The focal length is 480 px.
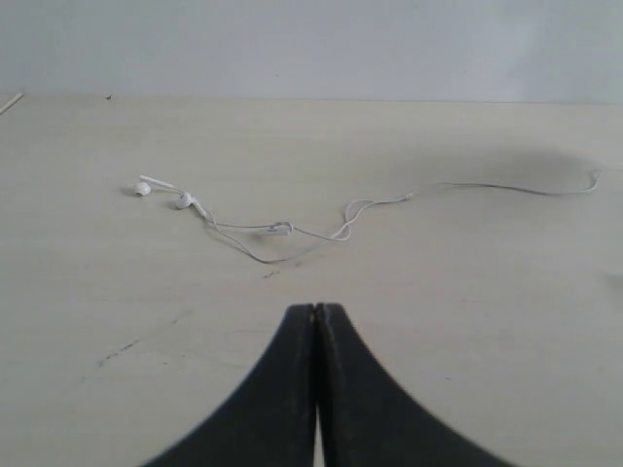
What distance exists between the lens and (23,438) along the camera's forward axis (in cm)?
26.7

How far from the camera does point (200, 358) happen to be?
0.313 metres

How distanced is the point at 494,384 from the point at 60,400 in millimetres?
264

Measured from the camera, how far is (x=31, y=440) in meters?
0.267

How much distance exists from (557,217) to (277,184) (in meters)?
0.269

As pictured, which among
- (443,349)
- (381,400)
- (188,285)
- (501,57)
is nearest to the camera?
(381,400)

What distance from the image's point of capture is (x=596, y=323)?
0.347 meters

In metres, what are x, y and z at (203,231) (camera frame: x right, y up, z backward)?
(-0.093, -0.017, -0.422)

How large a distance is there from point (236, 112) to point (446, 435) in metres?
0.594

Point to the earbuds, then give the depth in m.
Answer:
(142,190), 0.464 m

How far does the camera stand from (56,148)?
1.750 feet

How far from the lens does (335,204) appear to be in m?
0.461

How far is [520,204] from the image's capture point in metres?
0.469

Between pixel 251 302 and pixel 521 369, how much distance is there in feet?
0.617

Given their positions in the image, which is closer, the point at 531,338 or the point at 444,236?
the point at 531,338

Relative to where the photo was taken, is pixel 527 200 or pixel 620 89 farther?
pixel 620 89

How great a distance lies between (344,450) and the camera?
0.061m

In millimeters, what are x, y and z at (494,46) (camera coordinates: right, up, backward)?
(238, 213, -623)
